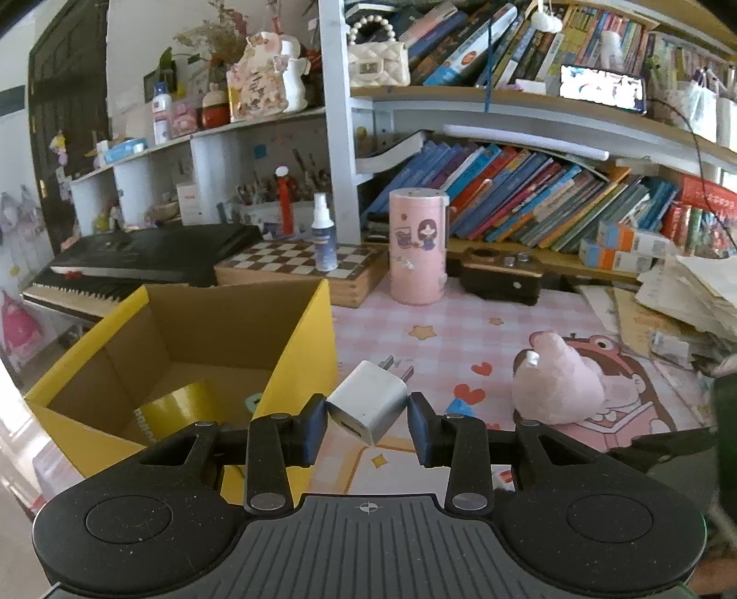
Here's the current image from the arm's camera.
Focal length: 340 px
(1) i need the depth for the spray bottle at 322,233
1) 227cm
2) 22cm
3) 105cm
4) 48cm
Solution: 4
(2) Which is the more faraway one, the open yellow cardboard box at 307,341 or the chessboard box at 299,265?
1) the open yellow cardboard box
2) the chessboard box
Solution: 2
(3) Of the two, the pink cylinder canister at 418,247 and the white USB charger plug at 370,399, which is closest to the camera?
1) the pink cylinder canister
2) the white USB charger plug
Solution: 2
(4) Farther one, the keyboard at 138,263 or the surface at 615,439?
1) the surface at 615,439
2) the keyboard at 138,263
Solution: 2
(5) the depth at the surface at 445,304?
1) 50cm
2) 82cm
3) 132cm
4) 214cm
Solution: 1
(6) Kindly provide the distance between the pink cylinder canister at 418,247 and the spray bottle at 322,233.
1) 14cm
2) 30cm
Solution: 1
